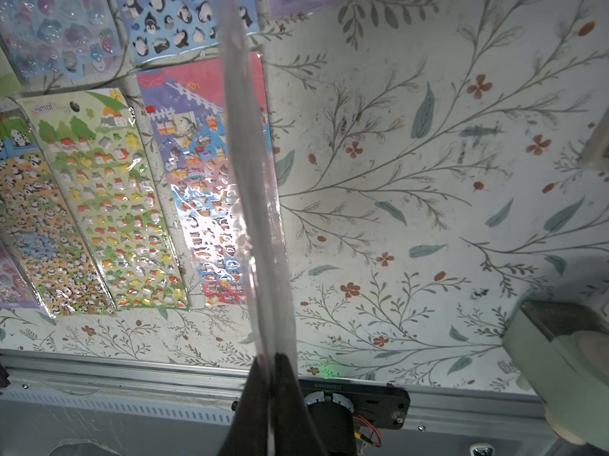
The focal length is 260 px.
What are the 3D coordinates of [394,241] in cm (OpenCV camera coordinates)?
(7.9, 1.1, 24.4)

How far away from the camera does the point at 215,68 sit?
0.18 metres

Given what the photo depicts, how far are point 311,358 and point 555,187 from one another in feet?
0.90

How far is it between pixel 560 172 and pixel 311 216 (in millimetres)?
187

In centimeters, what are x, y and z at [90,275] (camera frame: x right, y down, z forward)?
(-24.4, 5.1, 26.6)

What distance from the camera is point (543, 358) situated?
247mm

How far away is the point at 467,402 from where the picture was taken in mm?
347

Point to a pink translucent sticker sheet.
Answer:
[256, 198]

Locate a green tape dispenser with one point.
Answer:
(585, 375)

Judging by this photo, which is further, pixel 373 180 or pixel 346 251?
pixel 346 251

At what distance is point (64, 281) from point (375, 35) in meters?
0.39

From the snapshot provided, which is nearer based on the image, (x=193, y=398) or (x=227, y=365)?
(x=227, y=365)

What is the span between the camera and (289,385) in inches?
2.97

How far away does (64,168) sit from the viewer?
214 mm

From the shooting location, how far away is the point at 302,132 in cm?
20.1

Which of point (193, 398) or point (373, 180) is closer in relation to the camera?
point (373, 180)

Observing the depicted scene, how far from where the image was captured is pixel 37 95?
0.18 metres

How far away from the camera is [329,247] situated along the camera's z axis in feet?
0.81

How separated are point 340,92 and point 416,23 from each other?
0.188 ft
